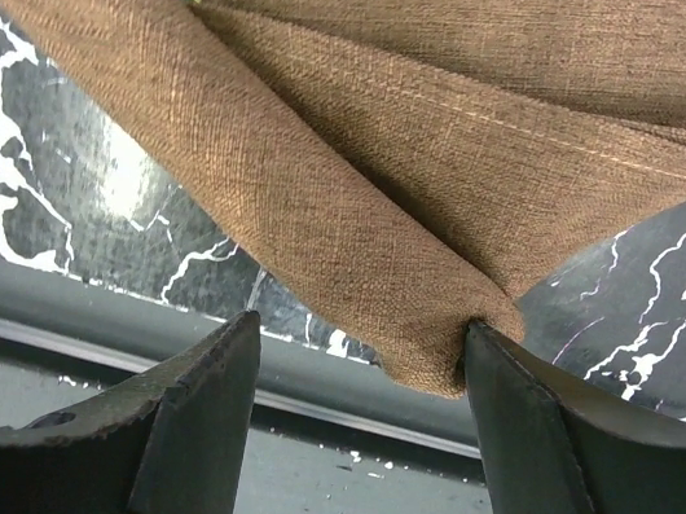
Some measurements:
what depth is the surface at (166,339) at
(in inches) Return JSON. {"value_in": 7.3}
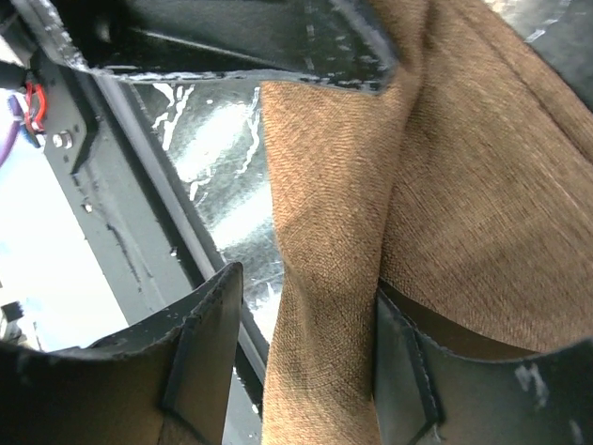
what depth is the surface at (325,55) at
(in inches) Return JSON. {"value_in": 3.6}
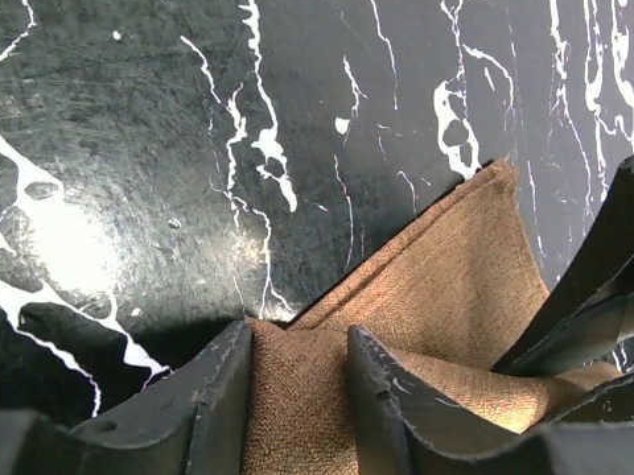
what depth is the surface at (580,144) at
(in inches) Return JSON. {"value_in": 11.2}
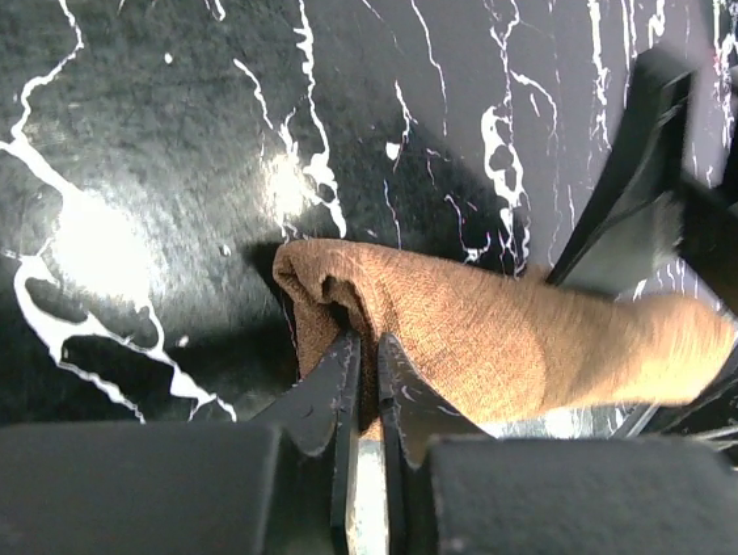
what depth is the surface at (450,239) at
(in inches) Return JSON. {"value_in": 7.8}
